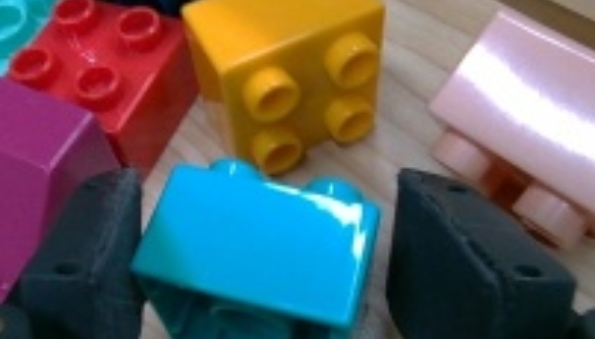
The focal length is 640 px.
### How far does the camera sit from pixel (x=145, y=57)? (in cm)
12.7

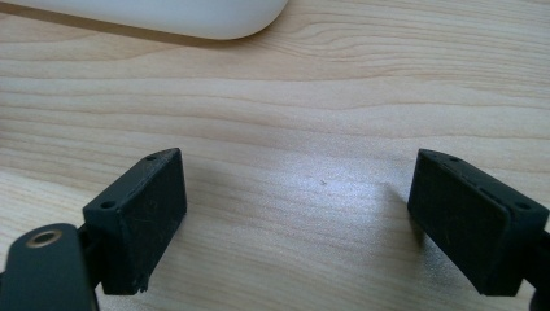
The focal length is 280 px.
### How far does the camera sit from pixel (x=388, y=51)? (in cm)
13.7

